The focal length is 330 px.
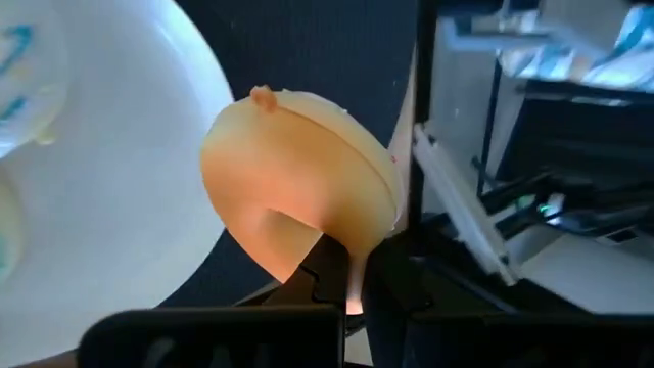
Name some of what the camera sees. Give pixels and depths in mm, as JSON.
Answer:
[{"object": "orange donut", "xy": [301, 189], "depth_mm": 93}]

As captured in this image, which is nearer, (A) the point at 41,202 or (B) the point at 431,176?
(A) the point at 41,202

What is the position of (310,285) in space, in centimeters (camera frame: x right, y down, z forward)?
(-0.4, 2.0, 6.7)

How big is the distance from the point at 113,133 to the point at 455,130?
0.29m

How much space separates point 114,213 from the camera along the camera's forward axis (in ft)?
0.60

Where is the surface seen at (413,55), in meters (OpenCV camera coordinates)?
(0.069, -0.107, 0.269)

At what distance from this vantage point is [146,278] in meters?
0.20

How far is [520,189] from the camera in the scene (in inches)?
16.32

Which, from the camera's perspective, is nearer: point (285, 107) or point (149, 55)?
point (285, 107)

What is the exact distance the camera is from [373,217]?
0.09 m

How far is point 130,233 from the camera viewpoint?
189 millimetres

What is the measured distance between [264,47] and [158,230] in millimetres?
126

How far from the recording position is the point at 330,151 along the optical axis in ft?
0.29

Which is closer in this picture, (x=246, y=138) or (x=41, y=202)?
(x=246, y=138)

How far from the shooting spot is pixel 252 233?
0.13 meters

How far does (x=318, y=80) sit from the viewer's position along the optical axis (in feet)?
0.75

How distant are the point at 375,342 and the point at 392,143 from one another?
8.92 inches

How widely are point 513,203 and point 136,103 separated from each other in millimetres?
417
